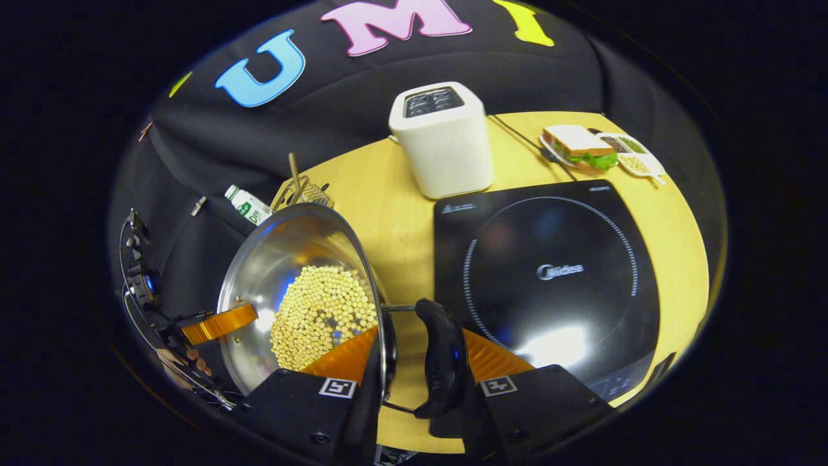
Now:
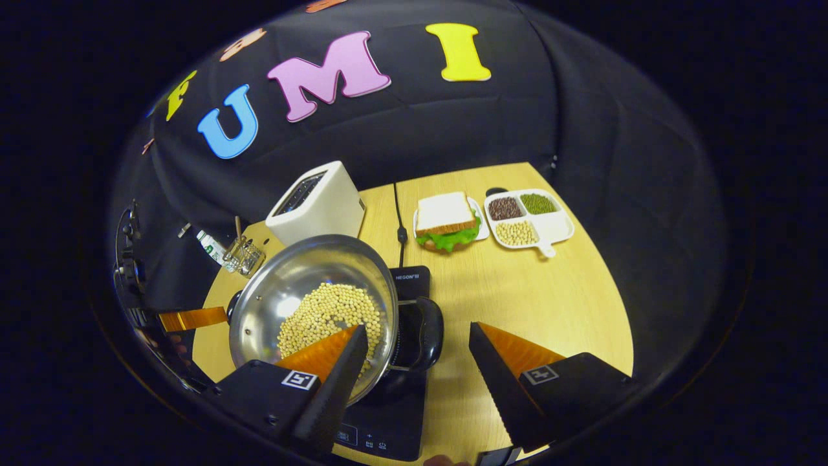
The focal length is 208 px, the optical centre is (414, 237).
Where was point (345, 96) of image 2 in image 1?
[423, 34]
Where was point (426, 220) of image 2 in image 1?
[576, 143]
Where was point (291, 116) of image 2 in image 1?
[354, 51]
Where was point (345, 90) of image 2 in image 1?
[423, 30]
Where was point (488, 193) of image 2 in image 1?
[590, 132]
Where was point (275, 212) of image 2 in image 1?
[408, 116]
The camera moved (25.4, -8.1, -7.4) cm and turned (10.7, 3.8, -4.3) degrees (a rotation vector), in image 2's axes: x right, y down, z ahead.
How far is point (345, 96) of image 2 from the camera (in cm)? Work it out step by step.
In image 1: (423, 34)
Lens distortion: too large to triangulate
Depth by eye ≈ 45.5 cm
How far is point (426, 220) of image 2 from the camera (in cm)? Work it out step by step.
In image 1: (576, 143)
Lens distortion: too large to triangulate
Depth by eye ≈ 36.0 cm
